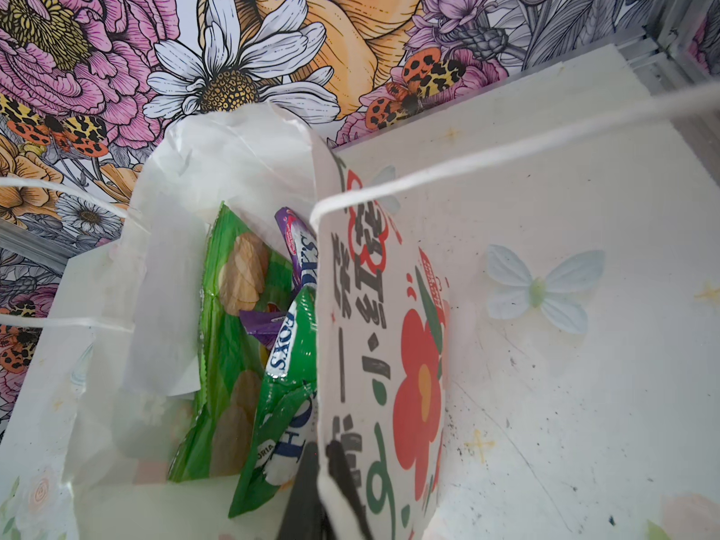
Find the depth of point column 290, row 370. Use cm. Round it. 17cm.
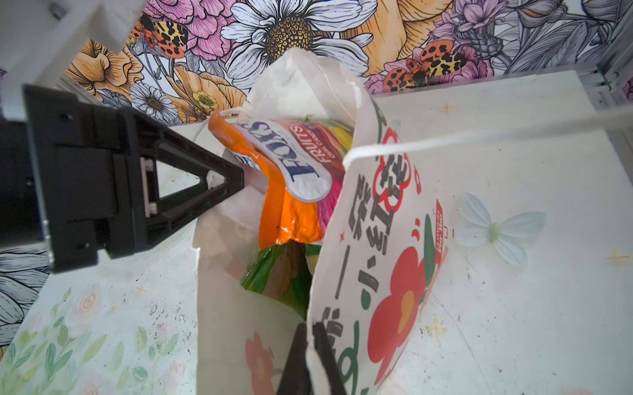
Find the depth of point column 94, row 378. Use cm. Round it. 40cm.
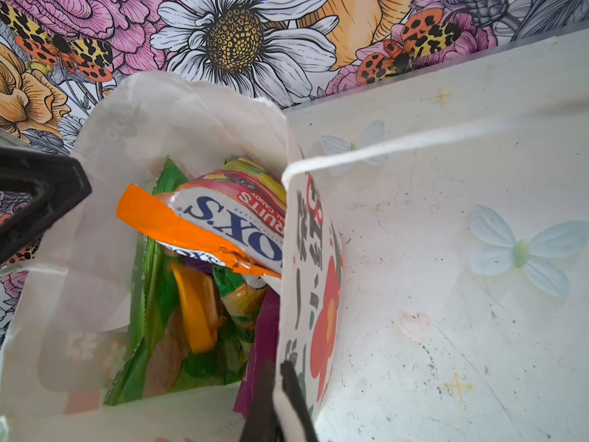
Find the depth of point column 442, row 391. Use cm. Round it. 27cm.
